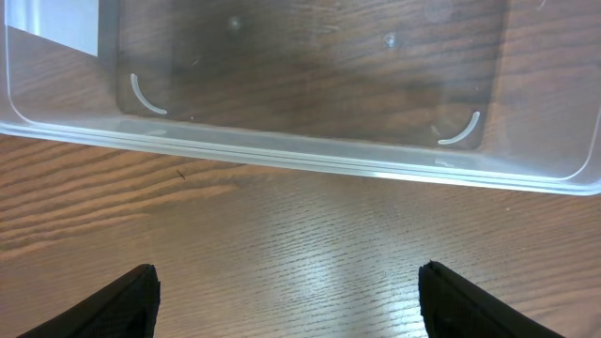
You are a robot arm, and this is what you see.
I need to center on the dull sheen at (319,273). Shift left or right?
With respect to the fingers, the dull sheen at (319,273) is located on the right.
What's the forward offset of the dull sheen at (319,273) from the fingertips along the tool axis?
The forward offset of the dull sheen at (319,273) from the gripper's fingertips along the approach axis is 4.7 in.
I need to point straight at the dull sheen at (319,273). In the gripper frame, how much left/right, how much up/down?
The in-plane displacement from the gripper axis to the dull sheen at (319,273) amounts to 0.6 in right and 4.7 in down.
